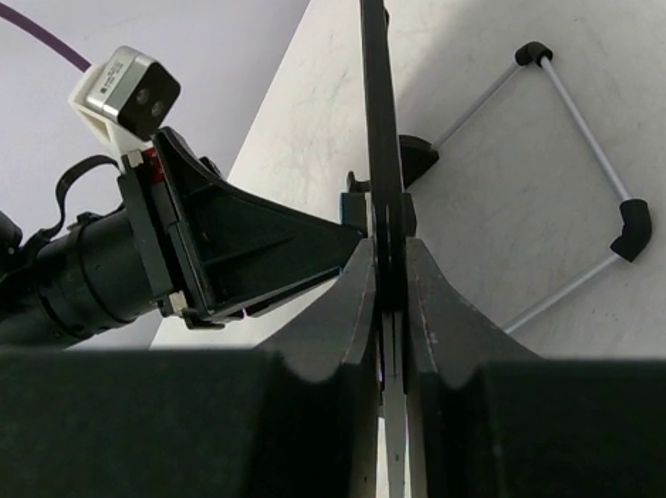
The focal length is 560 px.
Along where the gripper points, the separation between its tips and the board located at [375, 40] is 36mm.
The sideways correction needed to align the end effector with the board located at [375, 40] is 4mm to the left.
